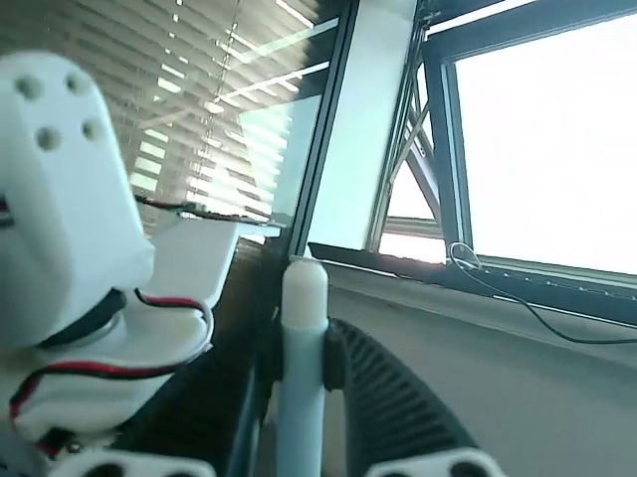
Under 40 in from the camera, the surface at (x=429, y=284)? Yes.
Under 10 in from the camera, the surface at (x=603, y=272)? No.
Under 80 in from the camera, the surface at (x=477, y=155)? Yes.
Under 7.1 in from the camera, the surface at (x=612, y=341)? No.
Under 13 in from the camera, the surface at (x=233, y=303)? No.
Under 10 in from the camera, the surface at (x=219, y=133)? No.
